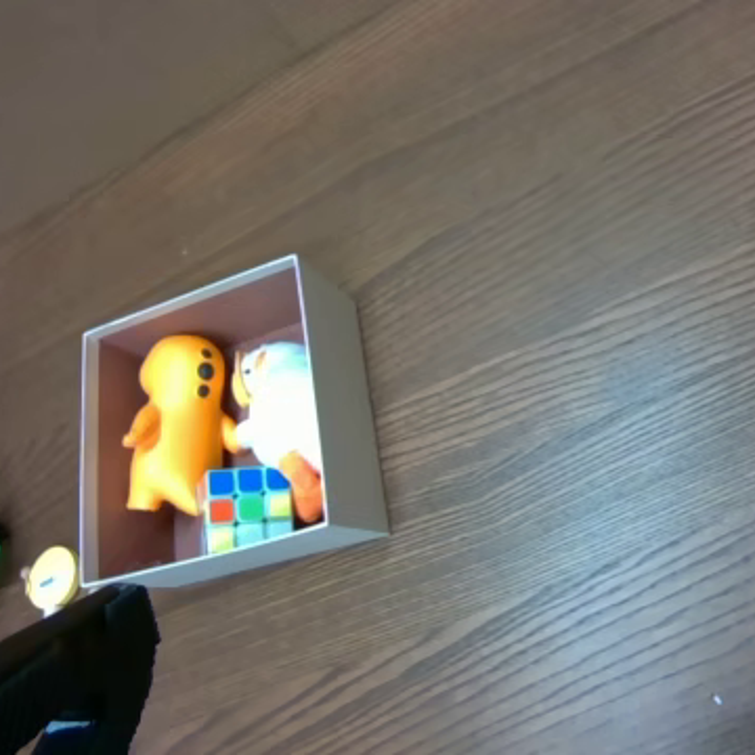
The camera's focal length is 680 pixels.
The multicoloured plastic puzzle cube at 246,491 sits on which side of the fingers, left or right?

left

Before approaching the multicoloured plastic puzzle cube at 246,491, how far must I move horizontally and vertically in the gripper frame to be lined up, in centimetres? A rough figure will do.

left: 15, down: 20

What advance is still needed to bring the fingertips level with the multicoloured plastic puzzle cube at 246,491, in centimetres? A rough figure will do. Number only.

32

